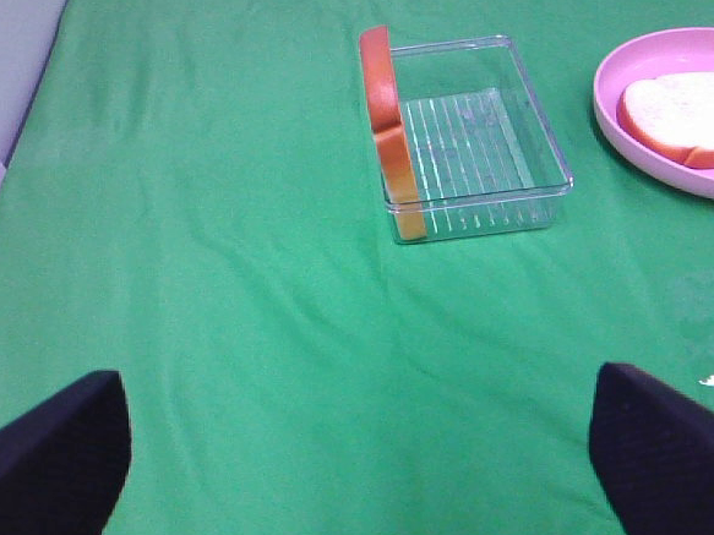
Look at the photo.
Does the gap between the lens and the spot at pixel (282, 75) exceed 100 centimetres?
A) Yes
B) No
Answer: B
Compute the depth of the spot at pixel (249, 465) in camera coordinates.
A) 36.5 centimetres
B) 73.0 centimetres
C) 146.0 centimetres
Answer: A
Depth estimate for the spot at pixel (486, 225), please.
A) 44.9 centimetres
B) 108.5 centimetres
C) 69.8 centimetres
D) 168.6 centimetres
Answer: A
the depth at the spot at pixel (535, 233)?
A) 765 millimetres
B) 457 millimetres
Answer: B
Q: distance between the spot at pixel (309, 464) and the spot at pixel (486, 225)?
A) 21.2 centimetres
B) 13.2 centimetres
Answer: A
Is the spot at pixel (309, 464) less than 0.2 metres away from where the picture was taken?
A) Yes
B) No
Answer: B
